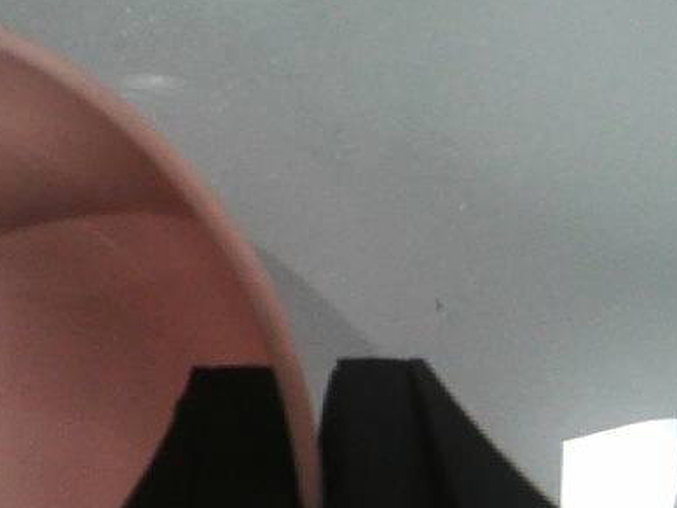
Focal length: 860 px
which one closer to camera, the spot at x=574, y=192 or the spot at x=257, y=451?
The spot at x=257, y=451
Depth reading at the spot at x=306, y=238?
Approx. 163 millimeters
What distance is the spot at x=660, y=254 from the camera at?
Approx. 157 millimeters
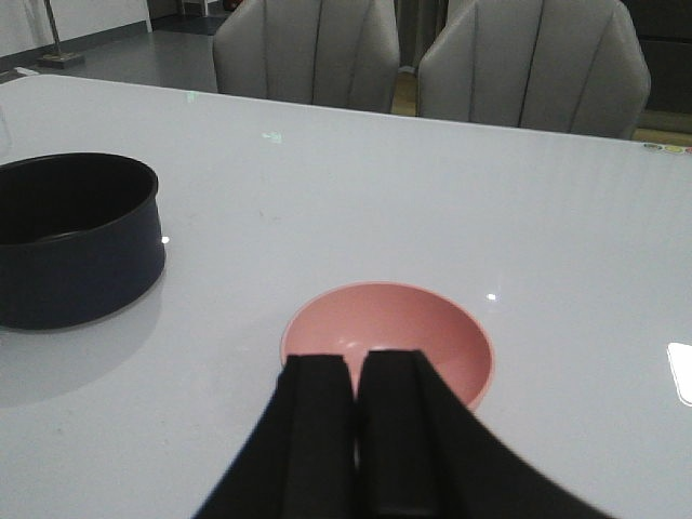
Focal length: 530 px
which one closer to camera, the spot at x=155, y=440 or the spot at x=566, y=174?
The spot at x=155, y=440
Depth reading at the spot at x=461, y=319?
Approx. 372 millimeters
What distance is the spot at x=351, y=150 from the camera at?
Approx. 764 millimeters
